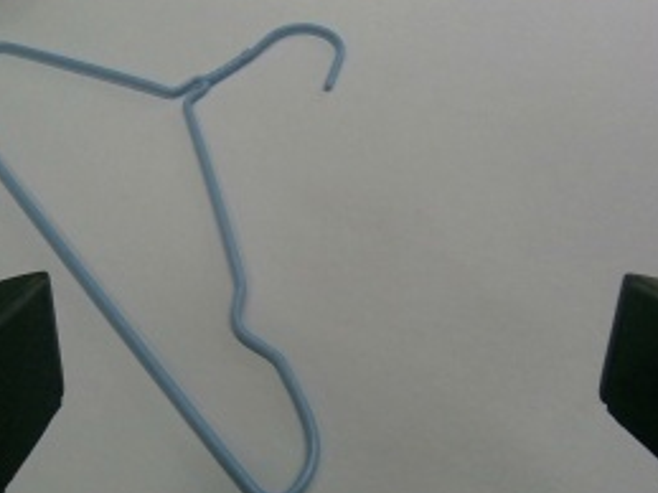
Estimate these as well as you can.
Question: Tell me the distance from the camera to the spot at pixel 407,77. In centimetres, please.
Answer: roughly 31.6 centimetres

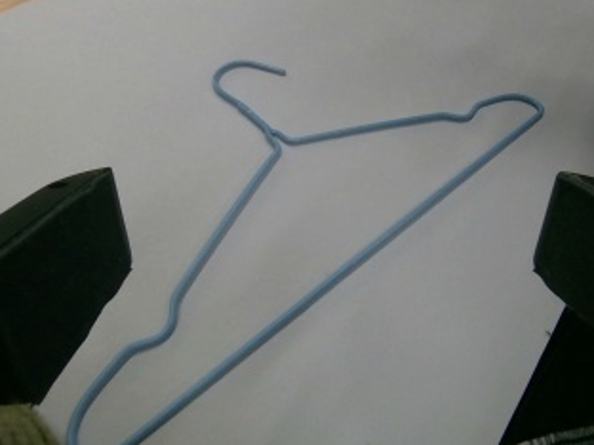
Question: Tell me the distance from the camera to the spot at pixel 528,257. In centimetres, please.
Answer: roughly 26.2 centimetres

